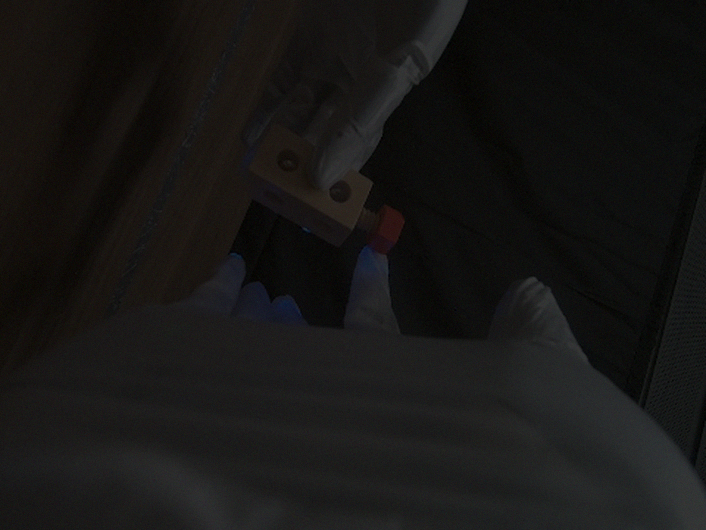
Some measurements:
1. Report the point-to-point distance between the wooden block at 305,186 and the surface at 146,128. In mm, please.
179 millimeters
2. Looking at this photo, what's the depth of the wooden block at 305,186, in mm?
162 millimeters
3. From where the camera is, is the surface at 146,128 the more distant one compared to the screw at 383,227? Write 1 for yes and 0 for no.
1
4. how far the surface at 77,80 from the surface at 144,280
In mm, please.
194 millimeters
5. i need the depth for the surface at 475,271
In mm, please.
647 millimeters
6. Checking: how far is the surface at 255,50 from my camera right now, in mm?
384 millimeters
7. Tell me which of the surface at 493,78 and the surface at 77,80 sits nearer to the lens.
the surface at 77,80
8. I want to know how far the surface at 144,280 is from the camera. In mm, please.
331 millimeters
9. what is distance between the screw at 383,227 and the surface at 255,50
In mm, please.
321 millimeters
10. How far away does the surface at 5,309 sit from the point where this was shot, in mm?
190 millimeters
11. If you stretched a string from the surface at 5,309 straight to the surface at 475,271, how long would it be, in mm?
643 millimeters
